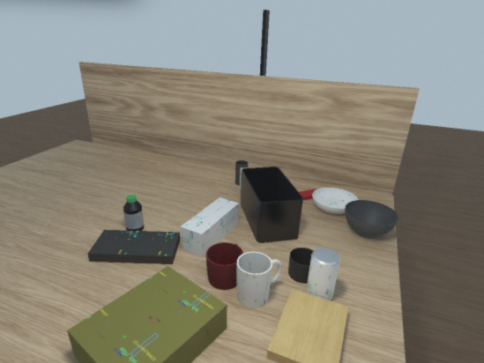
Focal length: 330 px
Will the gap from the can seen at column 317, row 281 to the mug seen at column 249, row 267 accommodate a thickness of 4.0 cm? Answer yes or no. yes
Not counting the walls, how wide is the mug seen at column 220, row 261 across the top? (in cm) 9.0
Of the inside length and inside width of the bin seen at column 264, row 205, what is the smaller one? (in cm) 13.3
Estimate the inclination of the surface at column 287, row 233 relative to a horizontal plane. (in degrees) 90
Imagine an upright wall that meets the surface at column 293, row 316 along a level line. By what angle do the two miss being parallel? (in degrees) 90
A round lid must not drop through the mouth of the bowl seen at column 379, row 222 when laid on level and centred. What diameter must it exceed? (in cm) 16.1
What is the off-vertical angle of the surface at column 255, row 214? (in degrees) 0
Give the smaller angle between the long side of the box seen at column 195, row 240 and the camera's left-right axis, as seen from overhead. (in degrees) 61
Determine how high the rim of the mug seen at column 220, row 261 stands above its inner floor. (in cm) 7.4
